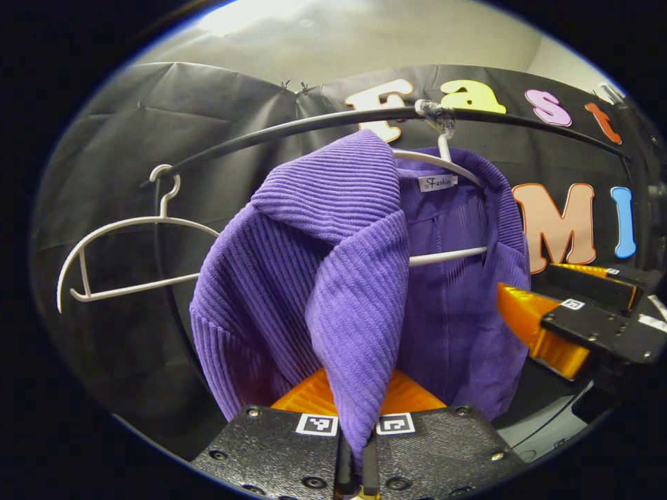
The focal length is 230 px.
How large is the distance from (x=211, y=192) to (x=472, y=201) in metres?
0.583

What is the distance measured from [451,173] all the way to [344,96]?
0.847 m

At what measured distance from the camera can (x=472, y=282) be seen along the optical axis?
197mm

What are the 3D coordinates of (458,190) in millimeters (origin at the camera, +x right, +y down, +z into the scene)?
(127, -71, 195)

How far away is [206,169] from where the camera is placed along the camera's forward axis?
19.79 inches

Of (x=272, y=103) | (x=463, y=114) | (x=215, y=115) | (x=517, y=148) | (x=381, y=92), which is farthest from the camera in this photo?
(x=272, y=103)

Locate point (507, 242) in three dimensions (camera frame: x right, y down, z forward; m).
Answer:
(0.168, -0.009, 0.168)

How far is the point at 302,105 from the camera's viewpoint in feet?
2.756

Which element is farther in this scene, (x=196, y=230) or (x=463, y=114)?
(x=196, y=230)

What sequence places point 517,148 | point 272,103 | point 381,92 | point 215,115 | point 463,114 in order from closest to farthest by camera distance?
point 463,114, point 517,148, point 215,115, point 381,92, point 272,103

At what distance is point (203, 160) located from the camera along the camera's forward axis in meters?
0.222

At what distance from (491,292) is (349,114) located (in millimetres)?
254

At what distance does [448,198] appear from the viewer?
0.642 feet

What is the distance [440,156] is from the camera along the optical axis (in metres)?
0.177

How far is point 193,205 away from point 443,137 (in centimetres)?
55.0

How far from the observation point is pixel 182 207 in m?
0.448

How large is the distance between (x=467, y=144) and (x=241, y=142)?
0.616 metres

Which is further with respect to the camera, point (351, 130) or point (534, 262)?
point (351, 130)

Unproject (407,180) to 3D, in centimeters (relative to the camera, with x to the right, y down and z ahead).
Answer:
(6.0, -6.6, 16.9)

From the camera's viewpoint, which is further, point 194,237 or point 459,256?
point 194,237

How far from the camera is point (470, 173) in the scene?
18.1 cm

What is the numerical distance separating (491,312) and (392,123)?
28.12 inches

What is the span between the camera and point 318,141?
77.8cm
